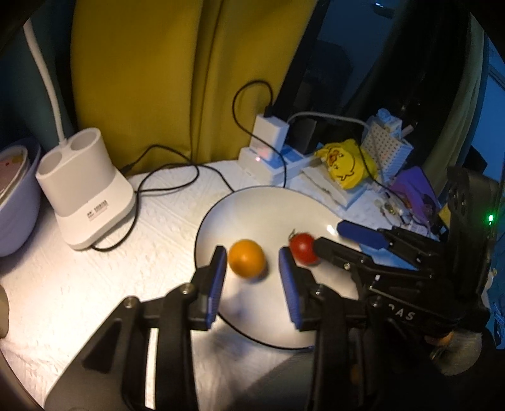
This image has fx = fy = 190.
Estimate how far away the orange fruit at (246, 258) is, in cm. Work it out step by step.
Real size ≈ 3.7 cm
Edges: (241, 239), (253, 281)
Size in pixels = √((253 − 241)² + (281 − 239)²) = 44 px
Depth = focal length × real size / size in pixels = 190 × 3.7 / 44 = 16.0 cm
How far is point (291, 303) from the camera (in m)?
0.077
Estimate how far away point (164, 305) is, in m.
0.061
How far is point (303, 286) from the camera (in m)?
0.078
